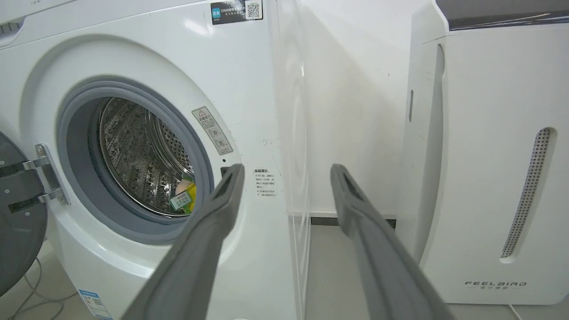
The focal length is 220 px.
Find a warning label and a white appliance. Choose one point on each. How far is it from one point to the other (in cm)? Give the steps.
Warning label: at (202, 114), depth: about 34.3 cm
White appliance: at (482, 220), depth: about 46.2 cm
Difference in the image plane: about 59.8 cm
Depth difference = 46.2 - 34.3 = 11.9 cm
Distance = sqrt(difference in the image plane^2 + depth difference^2) = sqrt(59.8^2 + 11.9^2) = 61.0 cm
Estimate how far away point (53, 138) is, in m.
0.421
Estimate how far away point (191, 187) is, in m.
0.601
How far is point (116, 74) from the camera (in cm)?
34.7
